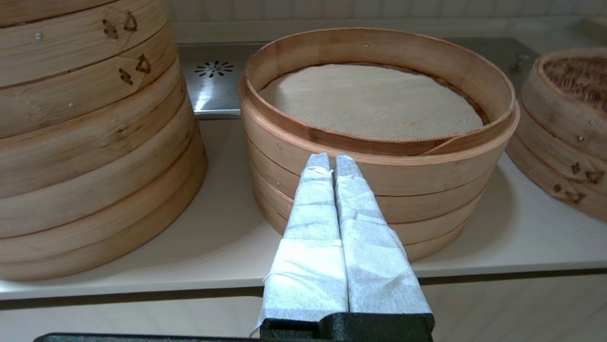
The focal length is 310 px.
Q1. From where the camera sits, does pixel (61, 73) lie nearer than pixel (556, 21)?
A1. Yes

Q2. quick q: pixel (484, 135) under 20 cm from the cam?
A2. No

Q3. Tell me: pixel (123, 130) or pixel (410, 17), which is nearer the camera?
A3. Pixel (123, 130)

